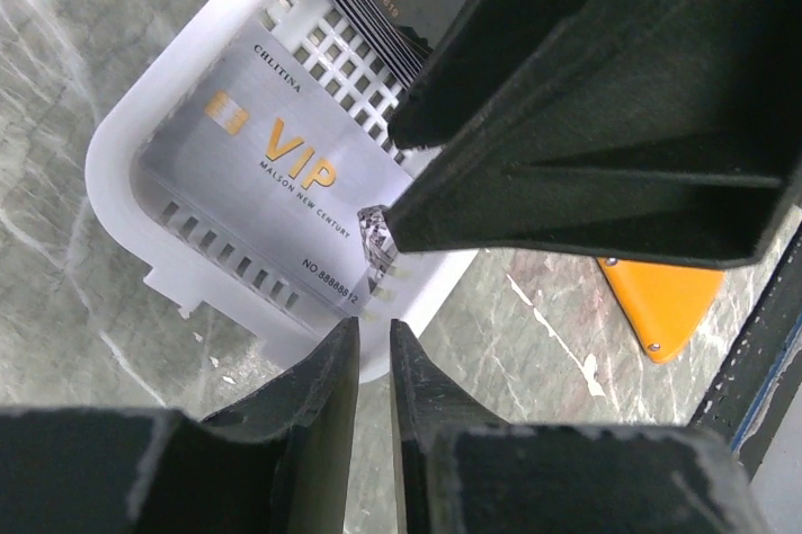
For the next grasp on the silver-grey credit card at (x=267, y=169), shift left or shift right?

left

How far forward until the jaws are level with the silver-grey credit card at (x=267, y=169)? (Unit: centimetres)

4.1 cm

